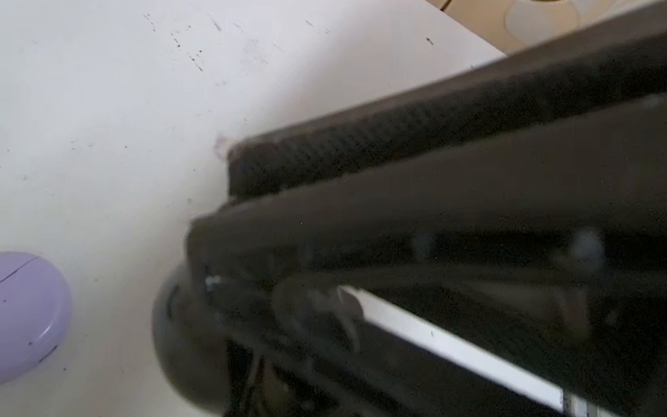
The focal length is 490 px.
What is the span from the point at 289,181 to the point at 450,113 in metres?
0.024

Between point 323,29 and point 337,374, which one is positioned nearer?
point 337,374

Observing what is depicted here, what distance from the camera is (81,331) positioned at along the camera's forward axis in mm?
226

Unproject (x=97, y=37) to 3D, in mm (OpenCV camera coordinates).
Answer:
(-165, -112, 327)

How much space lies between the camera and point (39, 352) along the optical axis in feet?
0.664

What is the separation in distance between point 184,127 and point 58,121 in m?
0.073

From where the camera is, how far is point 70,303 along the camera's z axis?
0.220 meters

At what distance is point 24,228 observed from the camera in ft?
0.782

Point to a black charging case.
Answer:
[184,353]

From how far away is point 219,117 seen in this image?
0.334 meters

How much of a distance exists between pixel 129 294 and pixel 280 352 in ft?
0.658

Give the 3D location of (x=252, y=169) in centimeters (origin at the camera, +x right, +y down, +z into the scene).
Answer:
(-1.2, -0.6, 7.3)

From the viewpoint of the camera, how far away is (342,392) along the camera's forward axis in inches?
2.70

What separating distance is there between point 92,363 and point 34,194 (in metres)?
0.089

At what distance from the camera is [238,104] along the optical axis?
34.9 cm

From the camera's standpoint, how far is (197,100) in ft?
1.098

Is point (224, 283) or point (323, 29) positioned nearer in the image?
point (224, 283)
